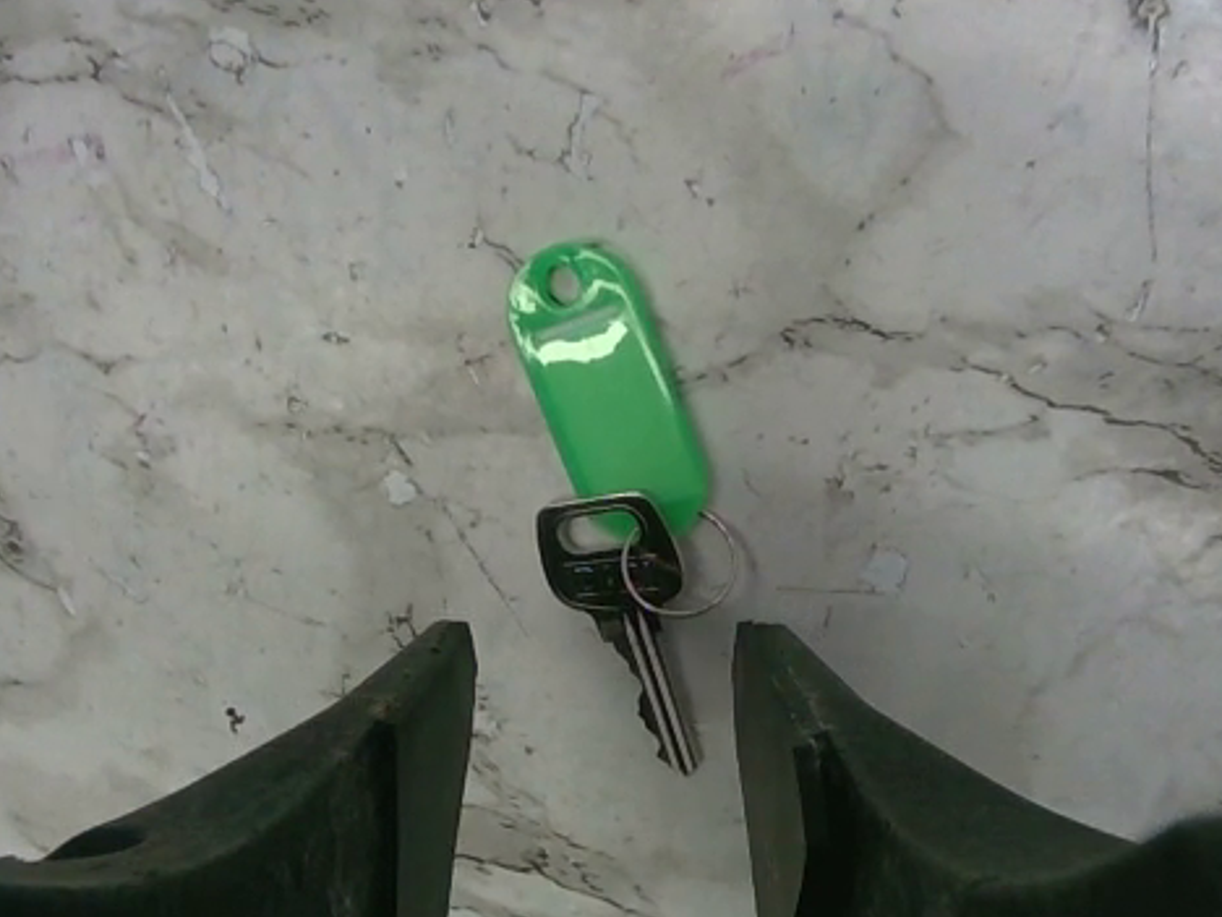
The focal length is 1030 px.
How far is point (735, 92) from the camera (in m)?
0.142
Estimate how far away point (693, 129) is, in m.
0.146
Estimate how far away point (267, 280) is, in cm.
17.1
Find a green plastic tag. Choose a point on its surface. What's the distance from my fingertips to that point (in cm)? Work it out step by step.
Where the fingertips would meet: pixel (602, 641), depth ≈ 14.9 cm
Green plastic tag: pixel (588, 346), depth ≈ 15.7 cm
Ahead = object depth − fingertip depth = 15.7 − 14.9 = 0.8 cm
Right of the fingertips ≈ -0.3 cm
Down from the fingertips ≈ -4.4 cm
Distance = √(ahead² + right² + down²) = √(0.8² + (-0.3)² + (-4.4)²) = 4.5 cm
